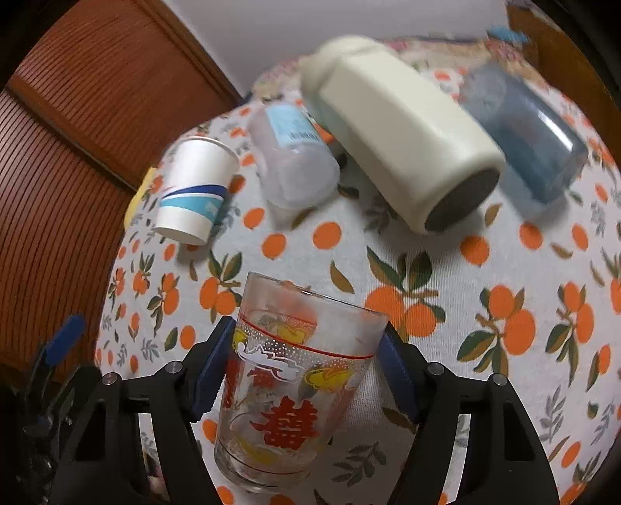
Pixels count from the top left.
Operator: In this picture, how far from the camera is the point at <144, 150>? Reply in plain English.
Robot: In this image, the depth of the point at <144, 150> is roughly 649 mm.
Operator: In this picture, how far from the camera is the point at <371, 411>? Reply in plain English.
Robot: In this image, the depth of the point at <371, 411> is roughly 110 mm.
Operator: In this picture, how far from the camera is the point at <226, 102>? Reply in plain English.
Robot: In this image, the depth of the point at <226, 102> is roughly 1009 mm.
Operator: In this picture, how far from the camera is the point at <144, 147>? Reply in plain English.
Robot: In this image, the depth of the point at <144, 147> is roughly 644 mm.
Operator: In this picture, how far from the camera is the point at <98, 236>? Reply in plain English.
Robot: In this image, the depth of the point at <98, 236> is roughly 543 mm.
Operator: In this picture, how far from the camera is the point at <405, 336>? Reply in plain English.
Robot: In this image, the depth of the point at <405, 336> is roughly 120 mm.
